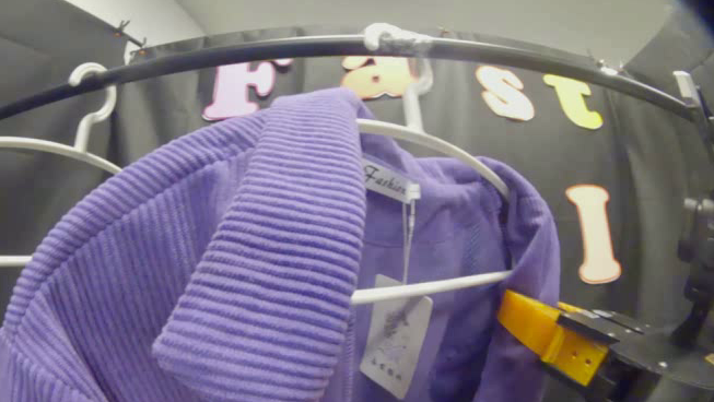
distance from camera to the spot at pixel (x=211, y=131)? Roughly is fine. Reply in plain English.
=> Looking through the camera, the spot at pixel (x=211, y=131) is about 13 cm away.
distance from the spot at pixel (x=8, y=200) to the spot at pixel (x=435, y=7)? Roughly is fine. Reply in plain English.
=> A string stretched from the spot at pixel (x=8, y=200) to the spot at pixel (x=435, y=7) would measure 291 cm.
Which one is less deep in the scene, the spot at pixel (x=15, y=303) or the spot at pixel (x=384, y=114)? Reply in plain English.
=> Between the spot at pixel (x=15, y=303) and the spot at pixel (x=384, y=114), the lens is nearest to the spot at pixel (x=15, y=303).
